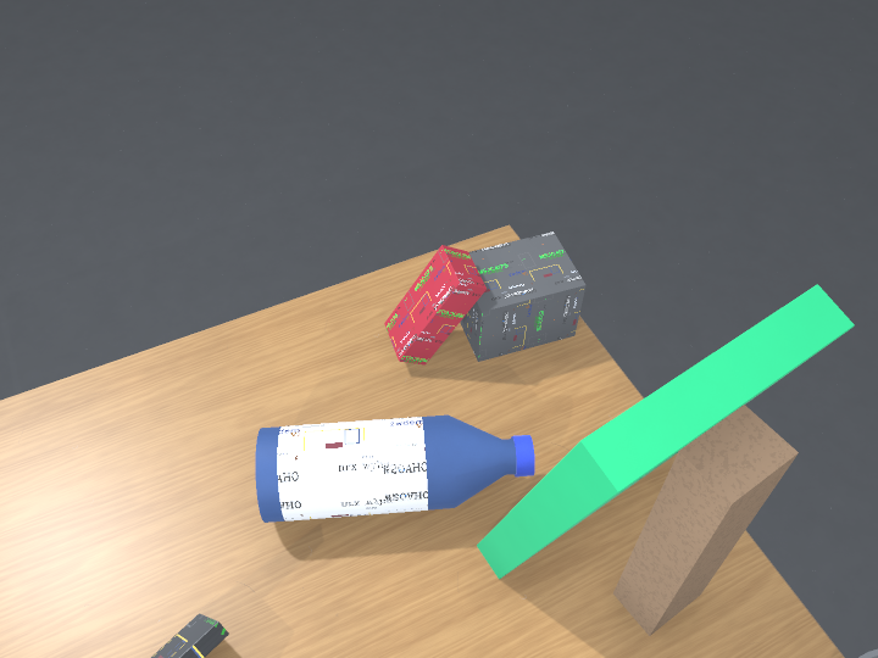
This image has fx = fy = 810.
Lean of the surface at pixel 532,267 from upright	90°
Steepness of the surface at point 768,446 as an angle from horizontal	0°
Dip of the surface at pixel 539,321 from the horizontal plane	90°
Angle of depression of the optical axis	51°
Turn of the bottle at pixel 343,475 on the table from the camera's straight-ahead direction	85°
